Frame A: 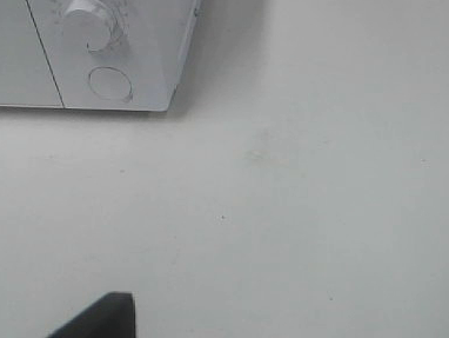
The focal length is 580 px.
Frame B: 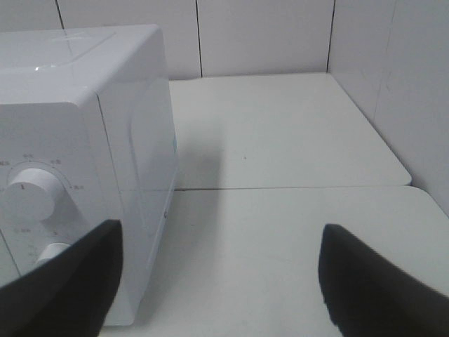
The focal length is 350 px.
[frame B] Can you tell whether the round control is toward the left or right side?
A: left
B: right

A: left

